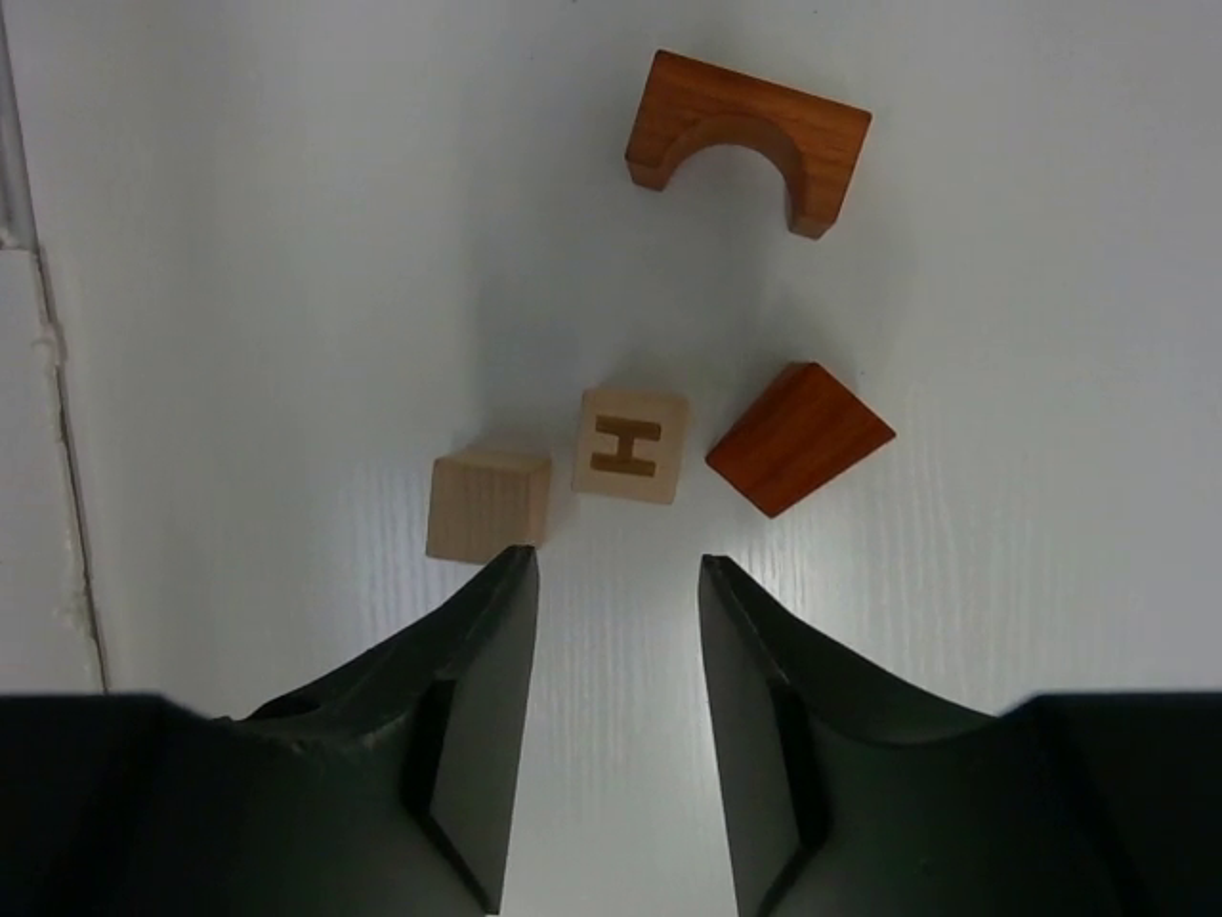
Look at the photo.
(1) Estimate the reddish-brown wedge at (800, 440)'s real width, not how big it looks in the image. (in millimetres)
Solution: 31 mm
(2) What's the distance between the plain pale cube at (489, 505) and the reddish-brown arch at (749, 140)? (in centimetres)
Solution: 12.9 cm
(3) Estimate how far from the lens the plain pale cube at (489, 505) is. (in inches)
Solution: 8.5 in
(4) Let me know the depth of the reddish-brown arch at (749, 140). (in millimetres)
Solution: 216 mm
